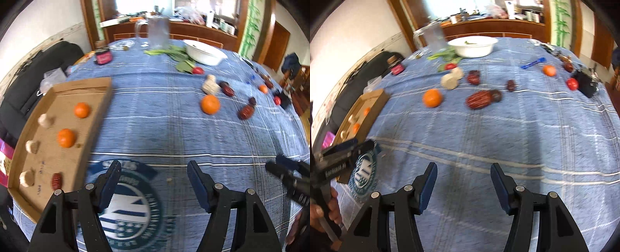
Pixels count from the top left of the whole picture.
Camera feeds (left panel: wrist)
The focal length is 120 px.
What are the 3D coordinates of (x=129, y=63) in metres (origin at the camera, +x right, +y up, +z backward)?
(-0.076, 0.205, -0.321)

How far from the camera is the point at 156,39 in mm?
325

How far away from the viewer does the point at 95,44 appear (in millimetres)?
275

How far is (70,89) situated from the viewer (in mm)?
236

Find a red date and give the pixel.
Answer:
[57, 180]

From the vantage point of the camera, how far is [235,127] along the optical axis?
0.191 metres

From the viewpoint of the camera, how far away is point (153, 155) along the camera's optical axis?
0.554 feet

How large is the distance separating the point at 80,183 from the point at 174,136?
15.9 centimetres

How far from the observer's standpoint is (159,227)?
0.114 metres

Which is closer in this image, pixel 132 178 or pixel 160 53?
pixel 132 178

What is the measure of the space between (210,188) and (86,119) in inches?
8.87

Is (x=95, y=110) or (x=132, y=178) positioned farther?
(x=95, y=110)

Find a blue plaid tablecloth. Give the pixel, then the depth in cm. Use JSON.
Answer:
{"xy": [166, 124], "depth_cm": 19.7}

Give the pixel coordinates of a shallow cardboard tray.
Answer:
(97, 108)

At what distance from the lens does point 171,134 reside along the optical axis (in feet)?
0.611

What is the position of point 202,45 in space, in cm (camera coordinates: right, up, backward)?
(17.5, 31.4, -33.0)

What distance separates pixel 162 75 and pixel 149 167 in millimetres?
217

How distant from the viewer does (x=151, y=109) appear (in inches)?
8.49

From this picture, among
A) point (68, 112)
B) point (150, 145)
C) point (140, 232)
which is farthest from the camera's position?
point (68, 112)

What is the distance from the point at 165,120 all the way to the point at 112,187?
0.468ft
